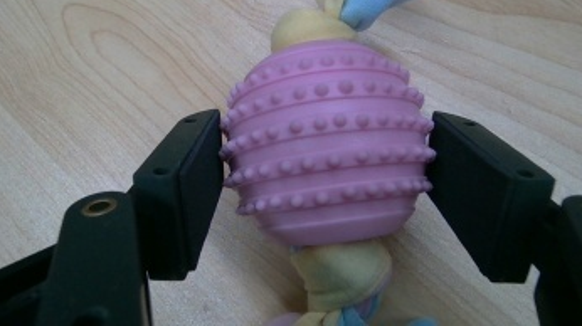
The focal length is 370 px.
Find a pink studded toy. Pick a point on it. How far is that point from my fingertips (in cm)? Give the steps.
Where the fingertips would meet: pixel (324, 145), depth ≈ 11.2 cm
Pink studded toy: pixel (327, 153), depth ≈ 7.1 cm
Ahead = object depth − fingertip depth = 7.1 − 11.2 = -4.1 cm
Right of the fingertips ≈ -0.3 cm
Down from the fingertips ≈ -0.1 cm
Distance = √(ahead² + right² + down²) = √((-4.1)² + (-0.3)² + (-0.1)²) = 4.1 cm
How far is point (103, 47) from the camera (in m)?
0.15
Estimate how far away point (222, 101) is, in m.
0.14
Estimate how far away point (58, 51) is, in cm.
15.3
